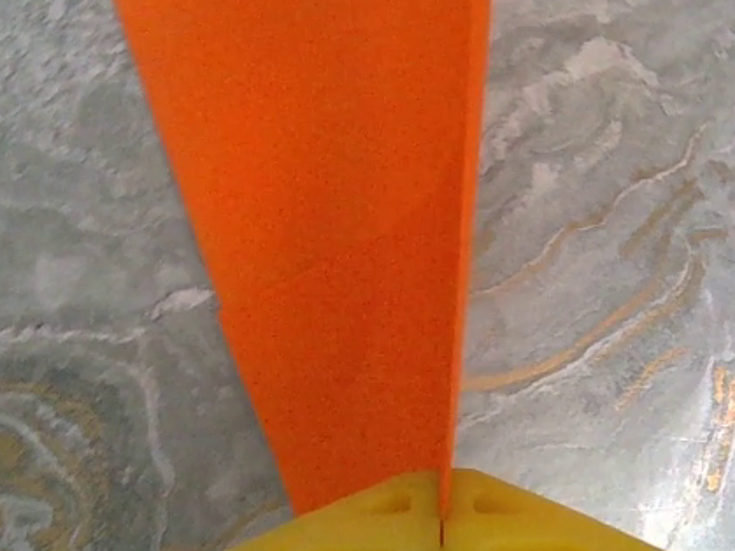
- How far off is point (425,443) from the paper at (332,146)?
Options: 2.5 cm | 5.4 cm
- 5.4 cm
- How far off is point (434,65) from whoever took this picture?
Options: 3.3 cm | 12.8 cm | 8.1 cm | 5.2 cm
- 12.8 cm
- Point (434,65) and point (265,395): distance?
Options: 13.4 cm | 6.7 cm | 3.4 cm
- 6.7 cm
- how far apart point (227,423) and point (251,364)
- 1.0 cm
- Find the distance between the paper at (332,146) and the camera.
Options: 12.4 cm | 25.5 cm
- 12.4 cm
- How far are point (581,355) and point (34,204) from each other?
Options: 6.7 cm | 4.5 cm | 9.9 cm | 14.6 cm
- 9.9 cm
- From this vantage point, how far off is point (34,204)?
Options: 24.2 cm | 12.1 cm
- 12.1 cm
